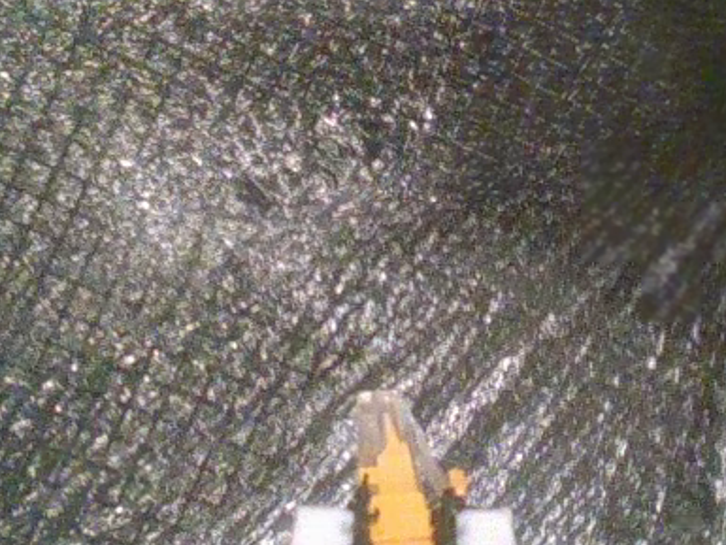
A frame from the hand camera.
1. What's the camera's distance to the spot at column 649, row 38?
355 mm from the camera.
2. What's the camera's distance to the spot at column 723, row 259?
358 mm from the camera.
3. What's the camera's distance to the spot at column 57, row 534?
322 mm from the camera.
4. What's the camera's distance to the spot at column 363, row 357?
337 mm from the camera.
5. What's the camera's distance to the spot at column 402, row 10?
339 mm from the camera.
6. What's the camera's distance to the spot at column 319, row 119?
334 mm from the camera.
